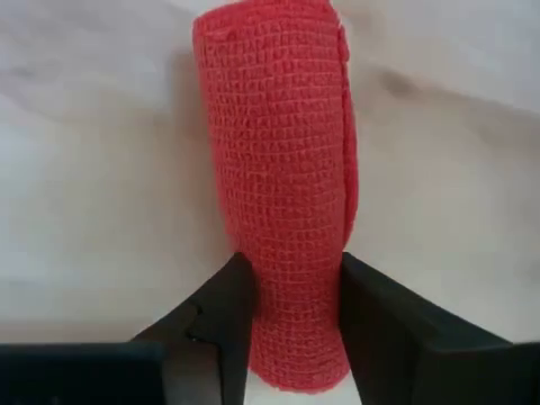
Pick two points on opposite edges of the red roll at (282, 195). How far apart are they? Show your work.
Actual size ≈ 3.8 cm
Opposite edges: (221, 206), (357, 183)
Apparent size = √((357 − 221)² + (206 − 183)²) = 138 px
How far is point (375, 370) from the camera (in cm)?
7.6
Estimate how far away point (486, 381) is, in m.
0.044
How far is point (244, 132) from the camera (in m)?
0.091
